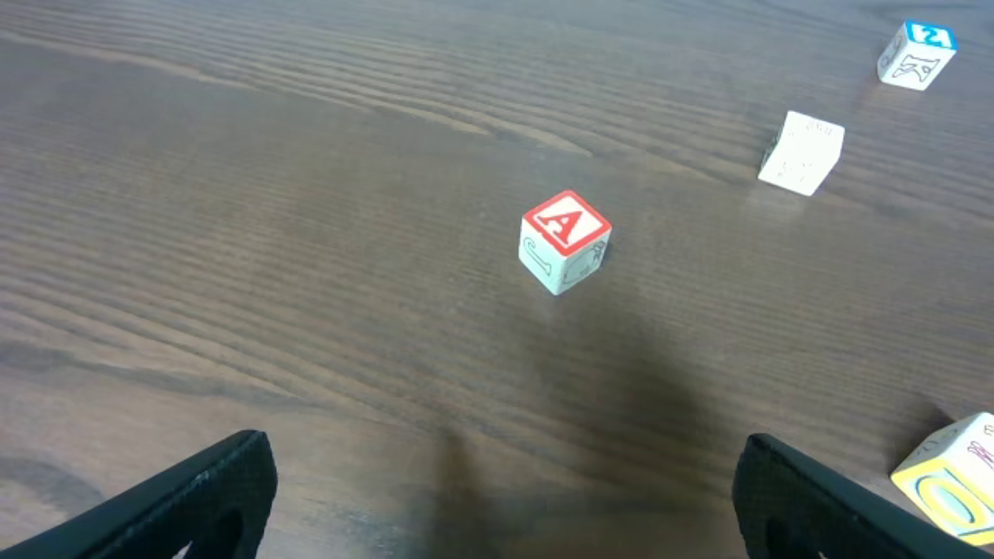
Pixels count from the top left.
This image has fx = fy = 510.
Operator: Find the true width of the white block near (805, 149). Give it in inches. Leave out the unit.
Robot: 1.3
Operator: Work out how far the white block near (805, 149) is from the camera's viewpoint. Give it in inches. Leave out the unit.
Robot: 10.3
